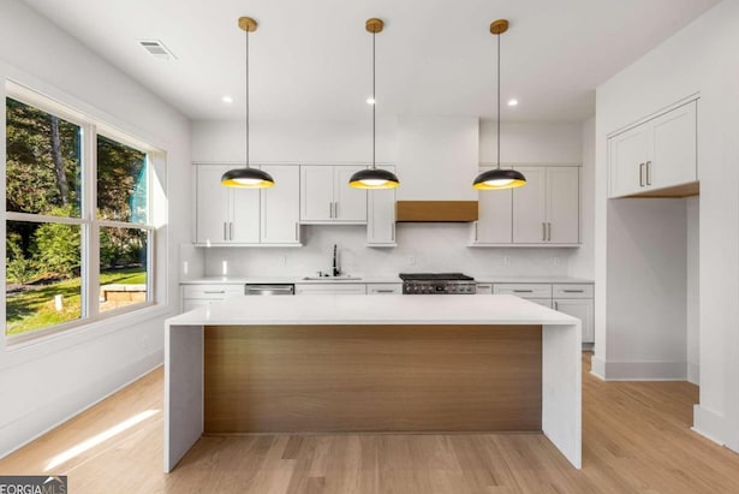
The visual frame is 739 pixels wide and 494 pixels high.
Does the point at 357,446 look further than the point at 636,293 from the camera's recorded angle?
No

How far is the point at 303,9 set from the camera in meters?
2.24

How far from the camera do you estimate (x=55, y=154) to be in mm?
2599

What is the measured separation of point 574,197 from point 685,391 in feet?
7.58

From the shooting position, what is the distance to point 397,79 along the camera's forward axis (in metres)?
3.21

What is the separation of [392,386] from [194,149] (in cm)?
376

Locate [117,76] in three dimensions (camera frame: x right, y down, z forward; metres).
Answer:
(-2.20, -1.49, 3.02)

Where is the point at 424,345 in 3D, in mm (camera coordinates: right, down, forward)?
(370, 655, 2280)

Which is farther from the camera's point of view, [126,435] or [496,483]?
[126,435]

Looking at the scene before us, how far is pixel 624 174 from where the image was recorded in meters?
2.98

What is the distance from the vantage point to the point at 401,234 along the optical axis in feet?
15.1

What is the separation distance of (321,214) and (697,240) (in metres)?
3.84

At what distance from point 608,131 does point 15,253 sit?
15.7ft

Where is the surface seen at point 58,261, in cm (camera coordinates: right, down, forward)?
(-233, 11, 261)

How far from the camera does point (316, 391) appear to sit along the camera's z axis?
89.8 inches

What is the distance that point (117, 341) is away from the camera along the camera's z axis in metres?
3.01

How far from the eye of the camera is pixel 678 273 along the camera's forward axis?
317 cm

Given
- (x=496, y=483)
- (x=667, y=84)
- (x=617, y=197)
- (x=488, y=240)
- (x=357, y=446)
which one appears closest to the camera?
(x=496, y=483)

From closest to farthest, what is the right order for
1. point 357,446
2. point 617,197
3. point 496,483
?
point 496,483 < point 357,446 < point 617,197

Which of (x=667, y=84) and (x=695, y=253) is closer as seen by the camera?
(x=667, y=84)

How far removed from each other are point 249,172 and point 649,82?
10.5 ft

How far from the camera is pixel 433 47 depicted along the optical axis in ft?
8.77

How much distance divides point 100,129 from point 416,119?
3156 mm
